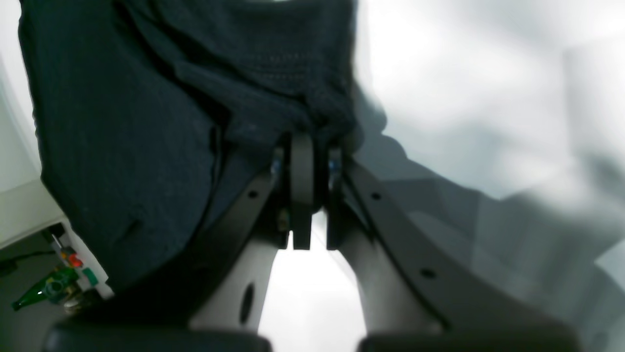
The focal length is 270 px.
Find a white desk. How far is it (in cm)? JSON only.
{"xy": [19, 210], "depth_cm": 52.9}
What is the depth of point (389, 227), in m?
0.071
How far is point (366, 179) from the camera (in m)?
0.092
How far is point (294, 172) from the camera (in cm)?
9.7
